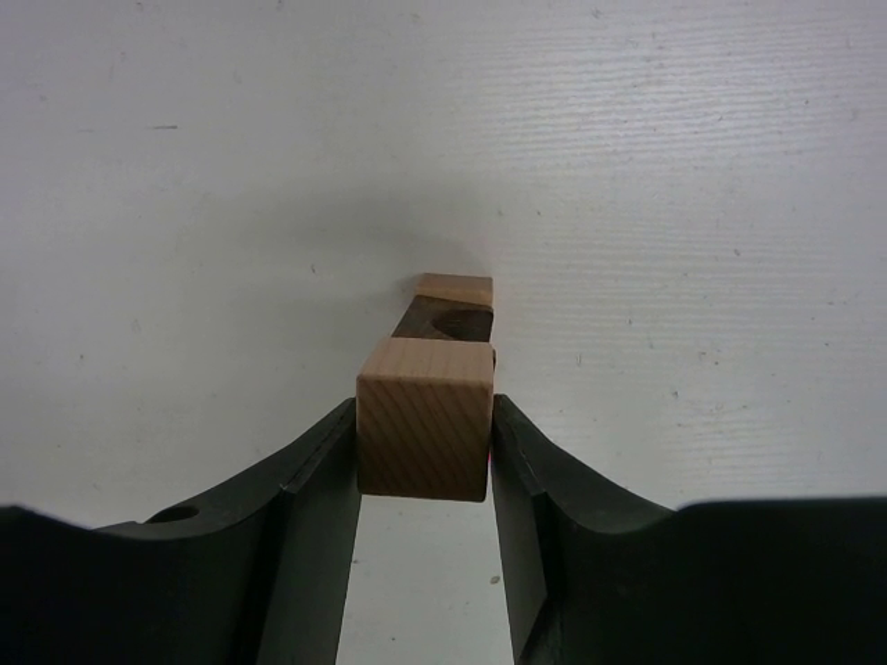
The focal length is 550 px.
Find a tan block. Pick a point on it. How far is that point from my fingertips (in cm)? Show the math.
Where the fingertips would meet: pixel (427, 407), depth: about 14.9 cm
Tan block: pixel (423, 388), depth: about 12.0 cm
Forward = object depth - fingertip depth = 12.0 - 14.9 = -2.9 cm
Right of the fingertips: about 0.0 cm
Down from the fingertips: about -0.8 cm
Total distance = sqrt(forward^2 + right^2 + down^2) = sqrt((-2.9)^2 + 0.0^2 + (-0.8)^2) = 3.0 cm
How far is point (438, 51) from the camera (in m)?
0.207
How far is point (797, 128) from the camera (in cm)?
20.6
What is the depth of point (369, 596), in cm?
28.1
